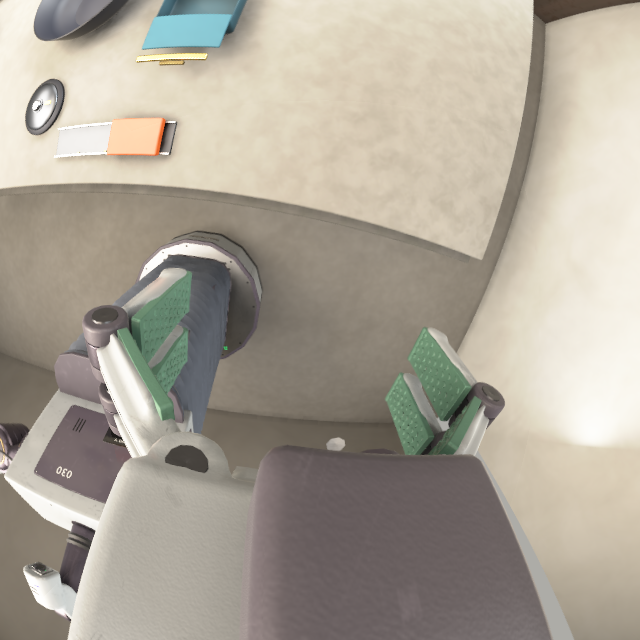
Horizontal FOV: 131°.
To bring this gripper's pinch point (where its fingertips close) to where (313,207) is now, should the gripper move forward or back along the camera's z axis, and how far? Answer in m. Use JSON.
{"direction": "forward", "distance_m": 0.384}

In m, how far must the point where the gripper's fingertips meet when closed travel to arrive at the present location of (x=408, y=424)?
0.066

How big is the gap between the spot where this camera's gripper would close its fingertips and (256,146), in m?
0.473

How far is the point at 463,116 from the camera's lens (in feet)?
1.461

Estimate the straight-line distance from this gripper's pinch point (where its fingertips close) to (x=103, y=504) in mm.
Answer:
462

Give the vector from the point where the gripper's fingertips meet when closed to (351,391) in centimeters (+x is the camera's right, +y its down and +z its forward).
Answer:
(22.0, 46.6, 168.7)

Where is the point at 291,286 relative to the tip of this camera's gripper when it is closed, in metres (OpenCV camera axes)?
(-0.137, -0.183, 1.284)

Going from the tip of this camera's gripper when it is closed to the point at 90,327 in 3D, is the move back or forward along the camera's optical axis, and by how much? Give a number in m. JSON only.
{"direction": "back", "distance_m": 0.074}

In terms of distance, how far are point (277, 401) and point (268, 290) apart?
0.782 m

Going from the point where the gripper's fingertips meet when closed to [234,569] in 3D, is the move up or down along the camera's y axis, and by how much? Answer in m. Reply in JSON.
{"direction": "down", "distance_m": 0.023}

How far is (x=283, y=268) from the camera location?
4.488ft

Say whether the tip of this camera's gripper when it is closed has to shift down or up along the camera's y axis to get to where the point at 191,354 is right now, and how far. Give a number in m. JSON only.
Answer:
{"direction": "down", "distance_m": 0.068}

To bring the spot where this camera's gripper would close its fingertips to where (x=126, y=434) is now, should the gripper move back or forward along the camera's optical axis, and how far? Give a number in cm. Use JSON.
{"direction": "back", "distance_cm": 6.3}

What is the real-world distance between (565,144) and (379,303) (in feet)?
4.922

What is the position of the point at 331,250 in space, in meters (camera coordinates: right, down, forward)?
(0.057, -0.345, 1.356)

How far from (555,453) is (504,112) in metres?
1.389

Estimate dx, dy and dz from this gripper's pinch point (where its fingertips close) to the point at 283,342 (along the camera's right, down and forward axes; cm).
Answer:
(-19.7, 11.5, 143.5)

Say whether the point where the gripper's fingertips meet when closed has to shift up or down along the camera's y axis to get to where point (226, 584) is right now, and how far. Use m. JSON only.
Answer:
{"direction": "down", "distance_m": 0.024}

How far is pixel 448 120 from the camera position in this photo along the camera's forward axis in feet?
1.477

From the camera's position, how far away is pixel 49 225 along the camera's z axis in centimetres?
100.5
